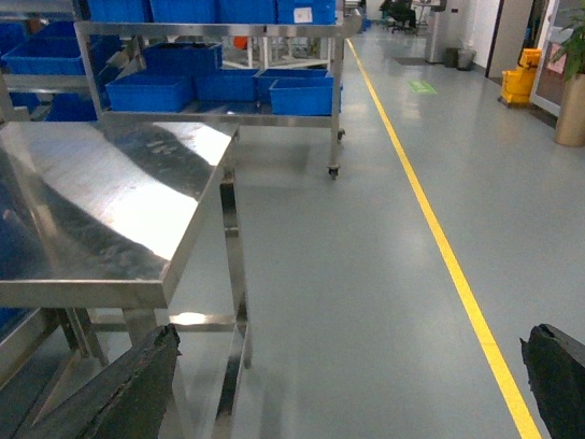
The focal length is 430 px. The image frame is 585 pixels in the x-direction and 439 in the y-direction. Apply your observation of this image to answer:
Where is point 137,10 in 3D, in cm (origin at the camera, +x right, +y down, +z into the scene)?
(-84.8, -114.6, 244.6)

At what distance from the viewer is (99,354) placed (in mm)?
1358

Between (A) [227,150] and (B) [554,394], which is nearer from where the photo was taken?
(B) [554,394]

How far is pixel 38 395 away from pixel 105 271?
107.2cm

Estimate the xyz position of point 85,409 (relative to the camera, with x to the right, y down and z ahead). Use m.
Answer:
(-0.034, 0.031, 0.070)

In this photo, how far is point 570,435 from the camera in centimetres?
8.2

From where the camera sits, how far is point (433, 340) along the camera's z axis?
1.466m

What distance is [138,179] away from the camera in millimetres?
732

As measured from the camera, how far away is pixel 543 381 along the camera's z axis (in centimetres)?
9.0

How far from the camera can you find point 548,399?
0.088m

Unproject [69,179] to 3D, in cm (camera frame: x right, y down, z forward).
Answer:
(-37.1, -6.7, 73.6)

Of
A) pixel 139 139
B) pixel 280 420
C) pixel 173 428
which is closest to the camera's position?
pixel 173 428

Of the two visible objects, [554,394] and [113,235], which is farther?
[113,235]

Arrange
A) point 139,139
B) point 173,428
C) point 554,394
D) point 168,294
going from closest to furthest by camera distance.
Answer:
point 554,394 < point 168,294 < point 173,428 < point 139,139

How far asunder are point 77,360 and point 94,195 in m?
0.918

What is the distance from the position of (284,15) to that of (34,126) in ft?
6.008

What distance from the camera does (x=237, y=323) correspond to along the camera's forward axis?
126.2 cm

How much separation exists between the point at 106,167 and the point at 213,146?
0.201 meters

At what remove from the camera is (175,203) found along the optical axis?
0.642 metres

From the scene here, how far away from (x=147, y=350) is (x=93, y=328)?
4.475ft

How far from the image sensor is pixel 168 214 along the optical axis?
0.612 m

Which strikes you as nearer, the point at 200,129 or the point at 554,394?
the point at 554,394
